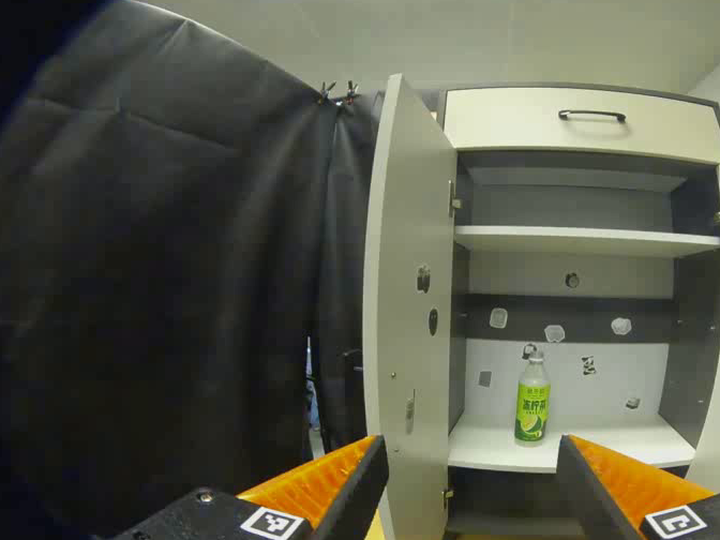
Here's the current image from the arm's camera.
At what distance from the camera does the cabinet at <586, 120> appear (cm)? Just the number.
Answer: 40.7
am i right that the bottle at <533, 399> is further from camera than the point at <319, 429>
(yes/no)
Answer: no
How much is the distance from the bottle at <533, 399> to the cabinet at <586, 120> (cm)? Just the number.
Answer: 55.1
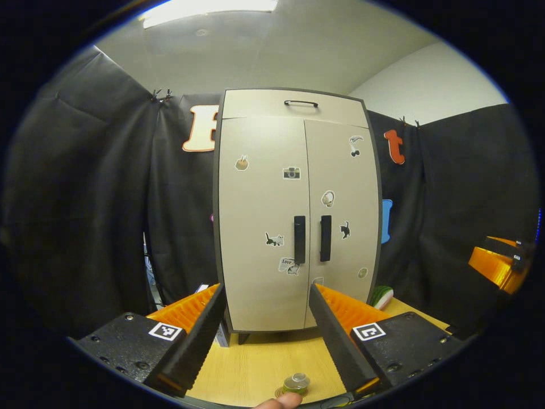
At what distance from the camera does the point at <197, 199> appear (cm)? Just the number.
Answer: 79.9
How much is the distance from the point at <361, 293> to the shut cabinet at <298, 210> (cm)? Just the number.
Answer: 39.7
